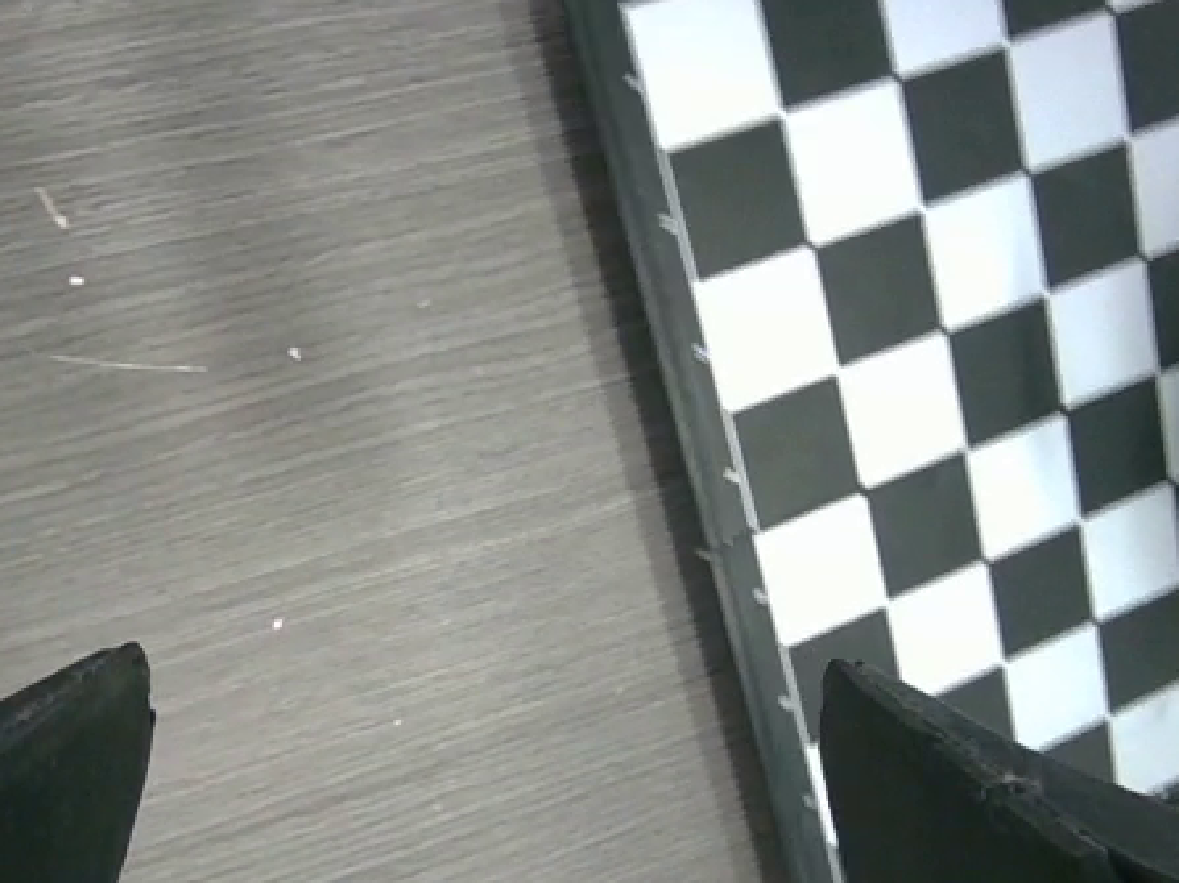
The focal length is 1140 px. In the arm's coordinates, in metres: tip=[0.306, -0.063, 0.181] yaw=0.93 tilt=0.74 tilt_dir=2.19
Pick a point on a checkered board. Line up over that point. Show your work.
Checkered board: at (1064, 156)
Going straight down, the gripper lands at: (318, 503)
Error right in the picture ≈ 0.216 m
Error up in the picture ≈ 0.097 m
Picture right, in the arm's axes = (cos(yaw), sin(yaw)) = (cos(0.93), sin(0.93)) = (0.598, 0.802)
Picture up, in the arm's axes = (-sin(yaw), cos(yaw)) = (-0.802, 0.598)
Move = error right * picture right + error up * picture up = 0.216 * (0.598, 0.802) + 0.097 * (-0.802, 0.598) = (0.051, 0.231) m
Target = tip + move = (0.306, -0.063) + (0.051, 0.231) = (0.357, 0.168) m
Distance to move = sqrt(0.051^2 + 0.231^2) = 0.237 m
Already lined up (within 0.02 m)? 0.237 >= 0.02, so no
